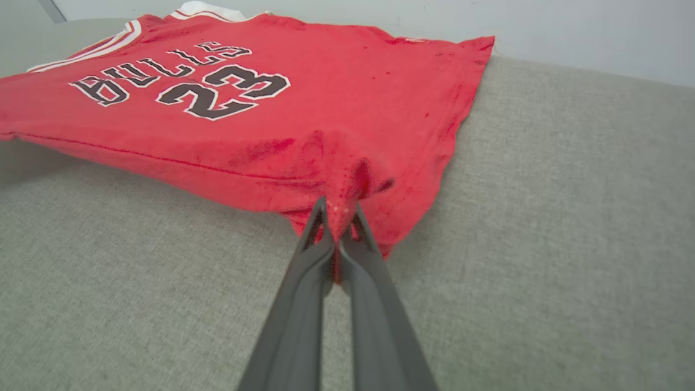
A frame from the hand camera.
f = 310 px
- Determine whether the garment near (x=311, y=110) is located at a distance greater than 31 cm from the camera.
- No
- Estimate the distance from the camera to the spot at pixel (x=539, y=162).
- Somewhere near 19.1 cm.
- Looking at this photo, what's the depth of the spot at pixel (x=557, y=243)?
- 15.9 cm or so.
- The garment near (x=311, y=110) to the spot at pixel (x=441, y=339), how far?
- Close to 16.6 cm.
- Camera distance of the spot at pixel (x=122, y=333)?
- Approximately 14.4 cm.
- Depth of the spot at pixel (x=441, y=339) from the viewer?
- 13.4 cm.
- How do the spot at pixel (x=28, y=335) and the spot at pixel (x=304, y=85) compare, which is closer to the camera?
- I'd say the spot at pixel (x=28, y=335).
